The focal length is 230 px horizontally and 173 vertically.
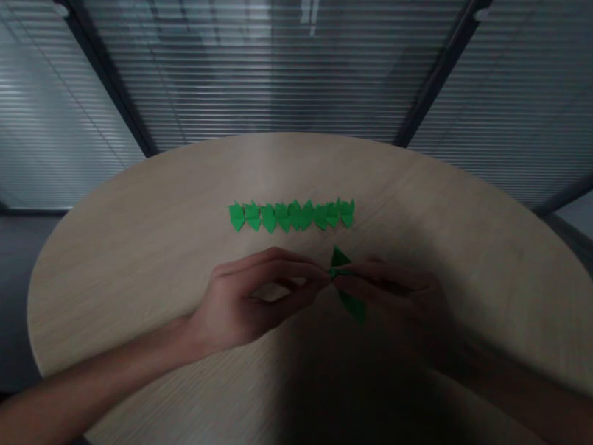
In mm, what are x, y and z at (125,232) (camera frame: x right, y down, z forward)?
(-276, 23, 351)

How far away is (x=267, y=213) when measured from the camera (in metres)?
0.396

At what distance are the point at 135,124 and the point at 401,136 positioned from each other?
111.5 cm

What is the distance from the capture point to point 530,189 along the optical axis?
1224 millimetres

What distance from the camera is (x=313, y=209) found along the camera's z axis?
408mm

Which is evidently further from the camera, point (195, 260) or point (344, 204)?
point (344, 204)

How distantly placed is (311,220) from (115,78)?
99.9cm

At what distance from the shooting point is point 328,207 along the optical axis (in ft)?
1.341

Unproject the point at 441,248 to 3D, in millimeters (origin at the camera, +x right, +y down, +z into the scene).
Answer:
(227, 54, 388)

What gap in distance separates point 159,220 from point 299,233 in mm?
241

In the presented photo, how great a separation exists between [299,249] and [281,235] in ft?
0.144

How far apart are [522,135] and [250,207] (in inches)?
50.45

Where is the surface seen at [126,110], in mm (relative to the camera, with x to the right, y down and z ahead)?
(-648, -566, 802)

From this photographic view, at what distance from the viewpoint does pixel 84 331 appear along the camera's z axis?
0.790 feet

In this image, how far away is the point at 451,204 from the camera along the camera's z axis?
18.71 inches

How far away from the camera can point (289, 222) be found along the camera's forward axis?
39.6 cm

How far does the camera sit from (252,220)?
38.9 centimetres

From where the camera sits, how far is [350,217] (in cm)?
42.2

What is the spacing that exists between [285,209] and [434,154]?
100.7 centimetres
